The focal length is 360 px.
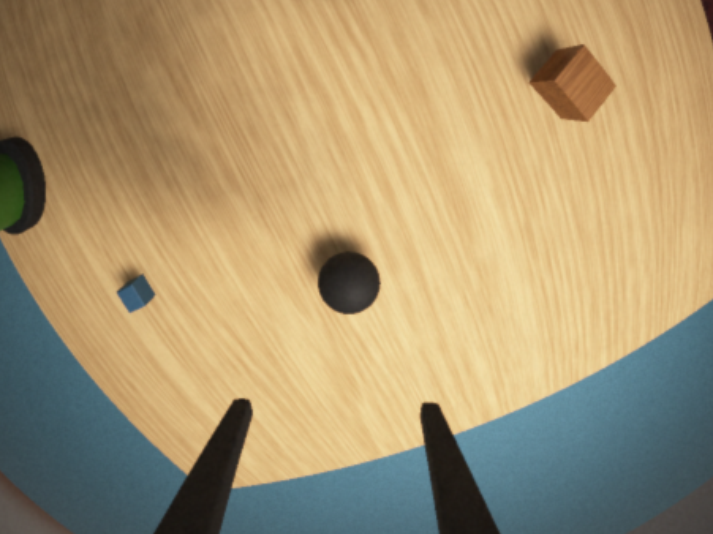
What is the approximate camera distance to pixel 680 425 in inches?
60.38

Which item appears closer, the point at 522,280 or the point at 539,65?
the point at 539,65

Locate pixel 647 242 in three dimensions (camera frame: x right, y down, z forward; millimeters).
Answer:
(266, -22, 254)

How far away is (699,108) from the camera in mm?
199

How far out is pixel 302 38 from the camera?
19.8 cm

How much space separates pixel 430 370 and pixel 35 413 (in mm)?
2427

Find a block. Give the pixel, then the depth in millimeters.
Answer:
(136, 293), 250 millimeters

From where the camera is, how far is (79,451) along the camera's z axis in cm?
154.2

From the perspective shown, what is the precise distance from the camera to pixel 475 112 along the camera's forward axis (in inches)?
8.55

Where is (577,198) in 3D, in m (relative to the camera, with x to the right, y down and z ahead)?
(0.172, -0.054, 0.240)

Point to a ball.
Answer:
(348, 283)

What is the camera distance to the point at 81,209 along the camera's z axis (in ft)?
0.791

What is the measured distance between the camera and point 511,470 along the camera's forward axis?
1.515m

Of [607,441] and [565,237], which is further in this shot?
[607,441]

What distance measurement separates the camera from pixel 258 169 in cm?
23.4

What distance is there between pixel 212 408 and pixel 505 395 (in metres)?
0.294

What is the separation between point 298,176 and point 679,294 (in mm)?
401

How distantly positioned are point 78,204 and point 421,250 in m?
0.286
